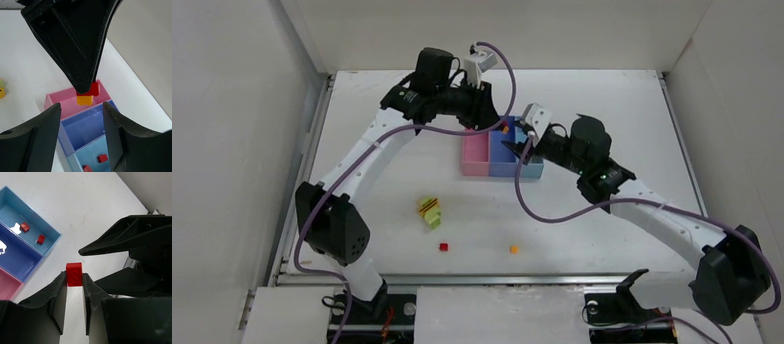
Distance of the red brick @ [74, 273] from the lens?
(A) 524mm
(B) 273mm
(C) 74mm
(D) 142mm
D
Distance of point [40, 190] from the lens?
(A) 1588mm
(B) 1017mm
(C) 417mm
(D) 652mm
C
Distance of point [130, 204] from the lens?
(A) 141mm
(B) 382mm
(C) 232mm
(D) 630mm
D
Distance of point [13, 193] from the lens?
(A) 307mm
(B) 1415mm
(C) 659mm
A
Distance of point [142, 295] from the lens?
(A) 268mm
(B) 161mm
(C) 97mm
B
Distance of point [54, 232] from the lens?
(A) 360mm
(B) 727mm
A
